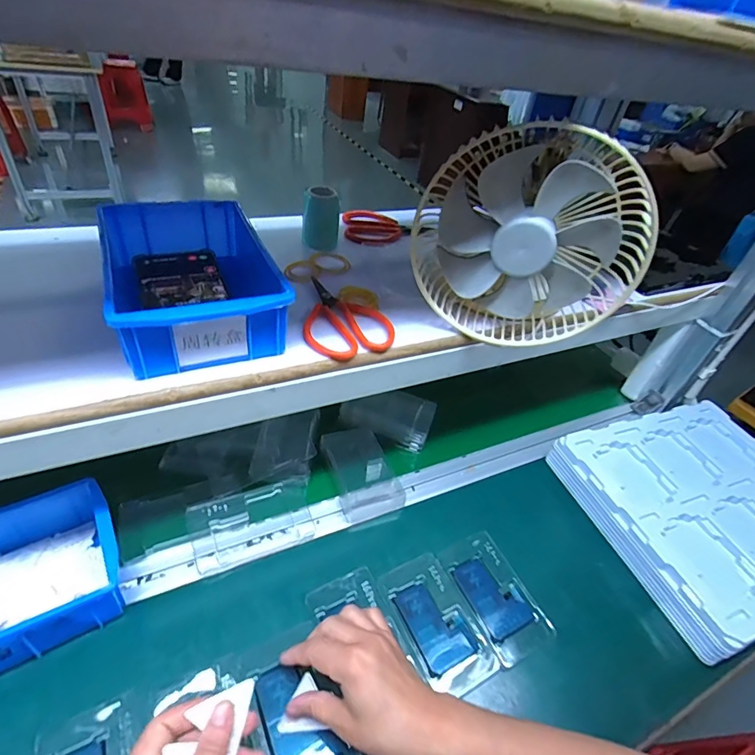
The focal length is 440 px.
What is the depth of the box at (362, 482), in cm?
57.6
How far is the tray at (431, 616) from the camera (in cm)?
45.6
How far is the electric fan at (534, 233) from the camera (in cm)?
40.6
